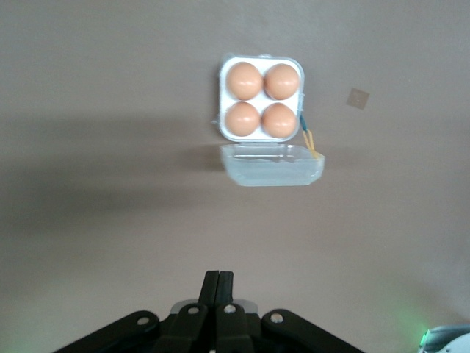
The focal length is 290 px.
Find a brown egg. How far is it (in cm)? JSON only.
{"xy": [281, 80], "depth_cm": 32.3}
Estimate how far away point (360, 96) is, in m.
0.398
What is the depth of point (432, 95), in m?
0.413
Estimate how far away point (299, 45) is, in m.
0.362
